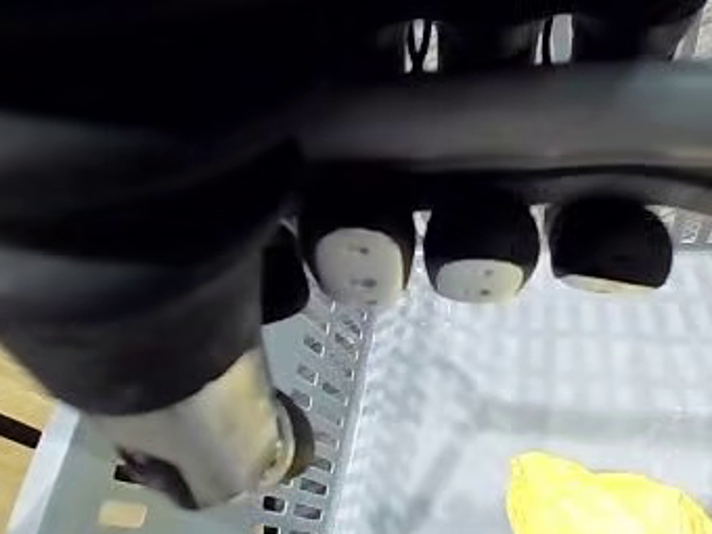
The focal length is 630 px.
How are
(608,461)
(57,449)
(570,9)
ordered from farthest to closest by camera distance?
(608,461) → (57,449) → (570,9)

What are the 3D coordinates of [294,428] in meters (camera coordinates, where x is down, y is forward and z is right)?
(0.031, 0.120, -0.012)

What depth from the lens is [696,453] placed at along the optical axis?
0.28 metres

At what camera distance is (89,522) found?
201 mm

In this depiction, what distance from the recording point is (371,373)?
361 millimetres

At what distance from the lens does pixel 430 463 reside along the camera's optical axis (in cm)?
32.8

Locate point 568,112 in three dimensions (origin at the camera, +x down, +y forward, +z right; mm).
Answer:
(-19, 77, 26)

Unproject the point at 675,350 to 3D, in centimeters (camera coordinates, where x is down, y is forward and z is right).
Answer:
(4.1, 30.4, 15.6)

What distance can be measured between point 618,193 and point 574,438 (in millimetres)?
249

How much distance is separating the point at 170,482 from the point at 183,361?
32 mm

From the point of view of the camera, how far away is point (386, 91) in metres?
0.08

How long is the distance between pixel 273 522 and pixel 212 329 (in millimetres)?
252

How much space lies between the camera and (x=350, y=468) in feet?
1.12

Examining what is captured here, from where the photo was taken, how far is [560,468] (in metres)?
0.28

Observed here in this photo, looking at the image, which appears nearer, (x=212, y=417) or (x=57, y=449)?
(x=212, y=417)

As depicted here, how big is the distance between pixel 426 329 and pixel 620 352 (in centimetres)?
10.4

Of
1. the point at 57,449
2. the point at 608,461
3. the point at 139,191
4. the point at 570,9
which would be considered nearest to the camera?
the point at 139,191

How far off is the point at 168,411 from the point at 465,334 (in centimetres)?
28.8

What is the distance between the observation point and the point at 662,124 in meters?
0.07

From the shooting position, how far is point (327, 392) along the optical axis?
1.087ft

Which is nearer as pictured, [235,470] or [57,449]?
[235,470]

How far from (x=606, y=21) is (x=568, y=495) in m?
0.24
